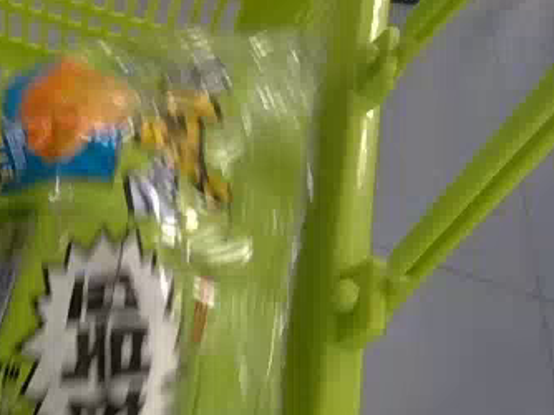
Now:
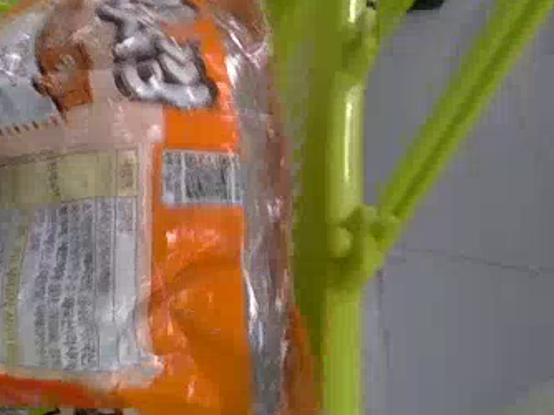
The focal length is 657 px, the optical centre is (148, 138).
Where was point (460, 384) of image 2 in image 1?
[408, 389]
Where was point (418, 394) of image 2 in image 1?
[367, 394]
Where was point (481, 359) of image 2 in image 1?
[433, 367]
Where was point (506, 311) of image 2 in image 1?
[466, 322]
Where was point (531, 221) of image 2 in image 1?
[505, 235]
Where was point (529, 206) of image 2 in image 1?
[506, 220]
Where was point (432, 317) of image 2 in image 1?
[391, 321]
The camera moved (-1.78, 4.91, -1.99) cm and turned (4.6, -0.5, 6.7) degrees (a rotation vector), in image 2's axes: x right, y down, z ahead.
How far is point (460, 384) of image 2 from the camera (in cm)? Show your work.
Same point in image 1: (408, 389)
Lens distortion: small
With the camera's turn undone = (408, 389) rotated by (-4.6, 0.5, -6.7) degrees = (455, 418)
Disparity in y = 418 - 384 = 34 px
Pixels from centre = 418 - 138 = 280 px
Depth = (focal length * move down - pixels from centre * move ahead) / disparity = (657 * 4.91 - 280 * (-1.99)) / 34 = (3225.87 - (-557.2)) / 34 = 3783.07 / 34 = 111.3 cm
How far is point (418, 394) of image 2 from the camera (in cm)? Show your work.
Same point in image 1: (367, 394)
Lens distortion: small
With the camera's turn undone = (367, 394) rotated by (-4.6, 0.5, -6.7) degrees = (414, 429)
Disparity in y = 429 - 394 = 35 px
Pixels from centre = 429 - 138 = 291 px
Depth = (focal length * move down - pixels from centre * move ahead) / disparity = (657 * 4.91 - 291 * (-1.99)) / 35 = (3225.87 - (-579.09)) / 35 = 3804.96 / 35 = 108.7 cm
